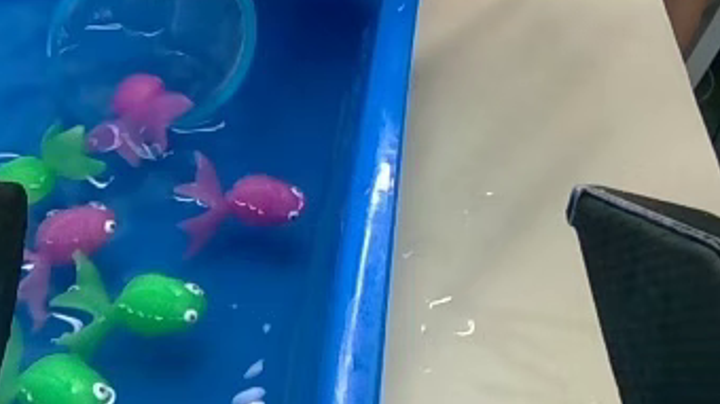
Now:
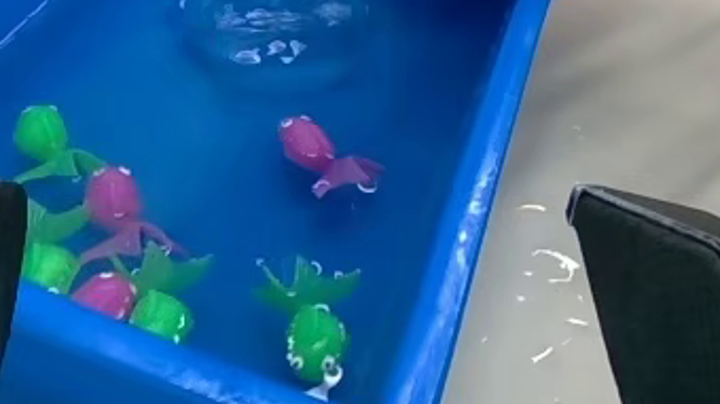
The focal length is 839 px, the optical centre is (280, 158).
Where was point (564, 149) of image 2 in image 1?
[445, 173]
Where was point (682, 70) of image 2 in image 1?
[551, 65]
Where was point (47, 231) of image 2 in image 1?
out of view
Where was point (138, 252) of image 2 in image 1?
out of view
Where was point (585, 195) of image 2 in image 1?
on the gripper
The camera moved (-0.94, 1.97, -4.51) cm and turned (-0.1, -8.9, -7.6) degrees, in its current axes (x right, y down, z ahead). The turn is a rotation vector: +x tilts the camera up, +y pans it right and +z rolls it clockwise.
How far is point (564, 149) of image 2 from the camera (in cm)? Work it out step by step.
Match in image 1: (445, 173)
Lens distortion: small
Without the rotation = (445, 173) rotated by (0.1, 8.9, 7.6) degrees = (582, 204)
Disparity in y = 204 - 149 = 55 px
Pixels from centre = 204 - 158 = 46 px
Depth = (focal length * move down - pixels from centre * move ahead) / disparity = (839 * 1.97 - 46 * (-4.51)) / 55 = (1652.83 - (-207.46)) / 55 = 1860.29 / 55 = 33.8 cm
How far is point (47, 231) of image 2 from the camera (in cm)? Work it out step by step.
Match in image 1: out of view, so can't triangulate
Depth by eye: about 24.4 cm
